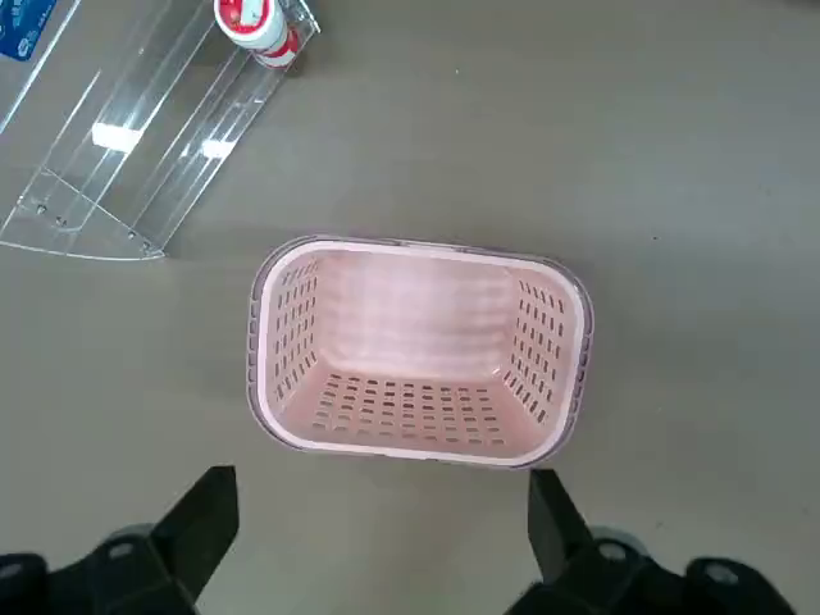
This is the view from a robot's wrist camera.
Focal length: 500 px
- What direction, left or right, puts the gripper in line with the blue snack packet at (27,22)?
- Left
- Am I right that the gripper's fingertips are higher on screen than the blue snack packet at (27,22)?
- No
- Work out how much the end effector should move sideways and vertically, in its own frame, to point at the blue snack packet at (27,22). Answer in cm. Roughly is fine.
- Left 26 cm and up 23 cm
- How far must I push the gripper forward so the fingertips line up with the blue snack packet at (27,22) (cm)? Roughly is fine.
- Approximately 21 cm
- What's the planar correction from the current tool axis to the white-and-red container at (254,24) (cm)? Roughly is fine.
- Left 13 cm and up 26 cm
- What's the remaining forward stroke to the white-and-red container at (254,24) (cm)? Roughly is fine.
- Approximately 30 cm
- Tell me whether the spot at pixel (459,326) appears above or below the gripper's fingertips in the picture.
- Above
